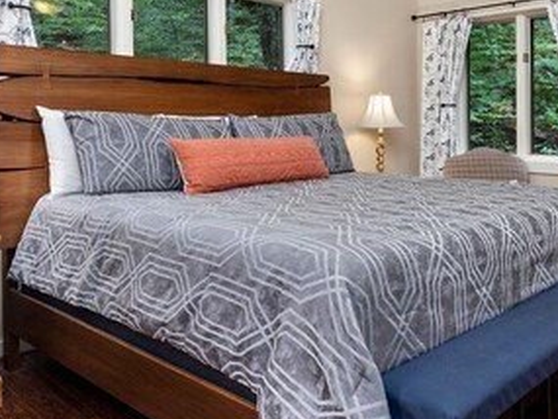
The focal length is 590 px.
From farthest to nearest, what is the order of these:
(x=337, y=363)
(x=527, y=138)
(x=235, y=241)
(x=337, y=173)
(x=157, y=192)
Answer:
(x=527, y=138) → (x=337, y=173) → (x=157, y=192) → (x=235, y=241) → (x=337, y=363)

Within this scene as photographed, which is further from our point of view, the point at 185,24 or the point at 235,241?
the point at 185,24

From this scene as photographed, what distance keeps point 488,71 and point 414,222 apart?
3.15 metres

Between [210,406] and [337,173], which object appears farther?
[337,173]

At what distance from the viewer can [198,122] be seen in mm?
3182

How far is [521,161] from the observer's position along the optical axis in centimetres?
395

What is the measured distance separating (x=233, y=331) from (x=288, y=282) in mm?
242

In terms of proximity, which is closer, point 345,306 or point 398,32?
point 345,306

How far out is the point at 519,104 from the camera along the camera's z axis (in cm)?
424

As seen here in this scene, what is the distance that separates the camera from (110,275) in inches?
86.3

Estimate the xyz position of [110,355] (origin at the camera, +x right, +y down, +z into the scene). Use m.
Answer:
(-0.57, 0.50, 2.30)

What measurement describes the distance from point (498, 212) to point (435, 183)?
3.02ft

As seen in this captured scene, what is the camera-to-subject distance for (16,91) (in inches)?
117

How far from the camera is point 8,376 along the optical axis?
9.78 feet

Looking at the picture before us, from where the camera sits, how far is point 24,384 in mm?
2888

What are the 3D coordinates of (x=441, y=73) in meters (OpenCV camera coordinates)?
(1.32, -1.10, 4.53)

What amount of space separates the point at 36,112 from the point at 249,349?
1949mm

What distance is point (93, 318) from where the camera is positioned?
2.43 meters

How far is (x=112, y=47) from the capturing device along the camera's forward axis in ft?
11.2

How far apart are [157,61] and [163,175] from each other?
80cm

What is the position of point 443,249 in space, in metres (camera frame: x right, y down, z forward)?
(0.47, 0.11, 1.65)

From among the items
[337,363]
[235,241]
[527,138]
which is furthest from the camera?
[527,138]

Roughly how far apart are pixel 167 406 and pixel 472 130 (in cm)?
351
